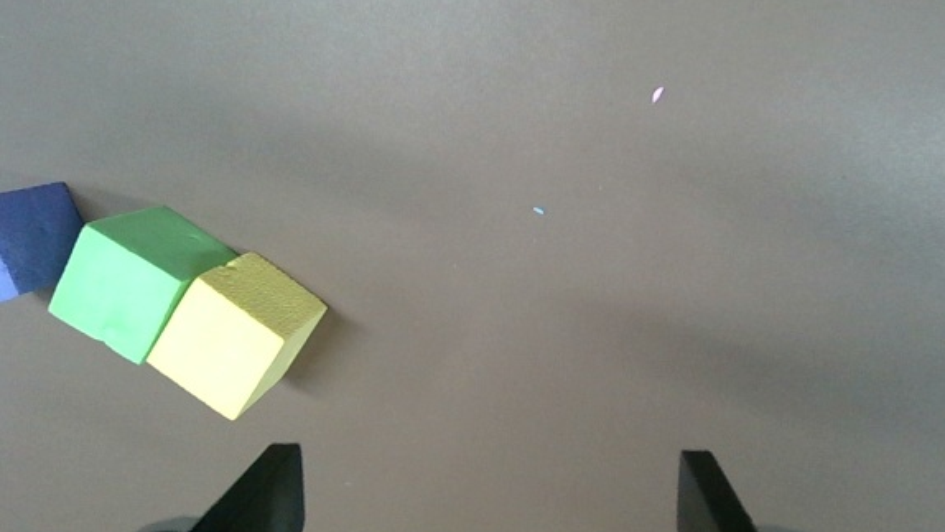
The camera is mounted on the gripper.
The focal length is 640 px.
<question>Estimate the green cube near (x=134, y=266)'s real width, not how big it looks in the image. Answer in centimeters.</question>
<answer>Maybe 6.2 centimeters.</answer>
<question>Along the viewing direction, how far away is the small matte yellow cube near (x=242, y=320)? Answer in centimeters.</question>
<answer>Its depth is about 34.2 centimeters.</answer>
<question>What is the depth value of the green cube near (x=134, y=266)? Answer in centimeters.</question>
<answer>Around 34.1 centimeters.</answer>
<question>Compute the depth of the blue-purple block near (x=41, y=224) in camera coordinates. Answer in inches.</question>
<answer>14.9 inches, roughly.</answer>
